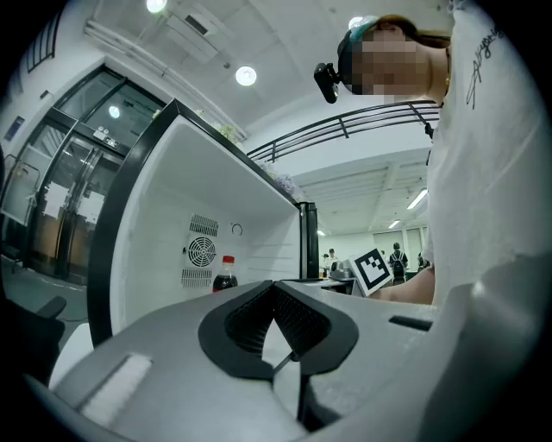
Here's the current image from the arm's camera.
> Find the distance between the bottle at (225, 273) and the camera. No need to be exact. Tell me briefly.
In this image, the depth of the bottle at (225, 273) is roughly 0.30 m.
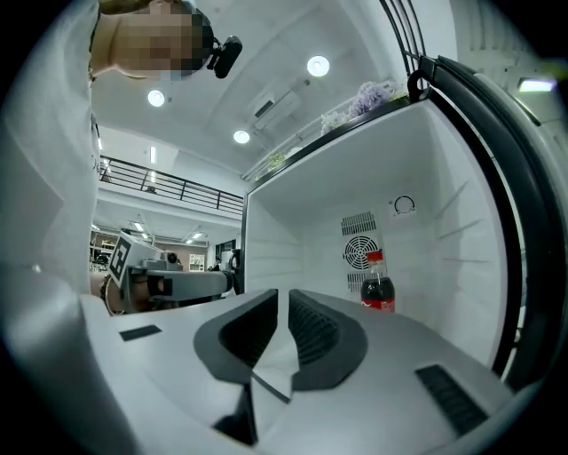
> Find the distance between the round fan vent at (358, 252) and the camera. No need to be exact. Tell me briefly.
In this image, the depth of the round fan vent at (358, 252) is roughly 0.31 m.
